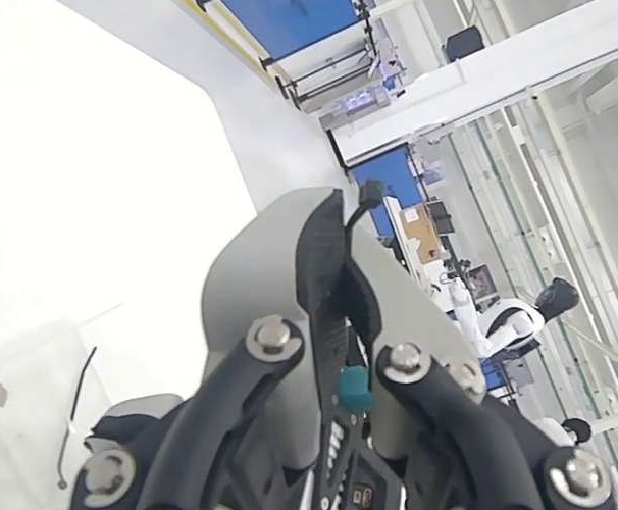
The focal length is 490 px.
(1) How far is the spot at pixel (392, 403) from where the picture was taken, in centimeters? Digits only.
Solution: 8.7
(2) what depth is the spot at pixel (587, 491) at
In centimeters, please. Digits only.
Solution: 6.9
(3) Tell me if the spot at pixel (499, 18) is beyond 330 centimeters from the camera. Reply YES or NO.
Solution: YES.
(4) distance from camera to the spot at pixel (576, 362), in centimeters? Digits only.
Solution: 578.9
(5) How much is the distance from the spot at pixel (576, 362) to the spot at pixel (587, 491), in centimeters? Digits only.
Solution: 669.5
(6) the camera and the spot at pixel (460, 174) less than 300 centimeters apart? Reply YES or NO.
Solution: NO.
